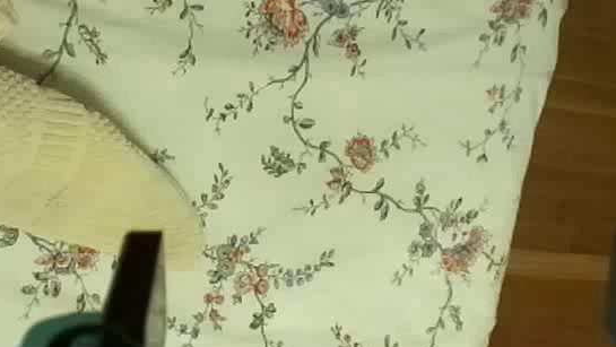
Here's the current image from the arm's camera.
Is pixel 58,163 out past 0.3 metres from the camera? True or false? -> True
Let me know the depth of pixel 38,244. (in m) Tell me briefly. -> That's 0.491 metres.
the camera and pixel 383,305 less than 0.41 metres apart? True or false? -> False
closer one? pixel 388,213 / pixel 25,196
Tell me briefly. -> Pixel 25,196 is in front.
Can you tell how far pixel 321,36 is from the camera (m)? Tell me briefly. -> 0.499 metres.
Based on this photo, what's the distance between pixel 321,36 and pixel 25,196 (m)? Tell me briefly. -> They're about 0.196 metres apart.
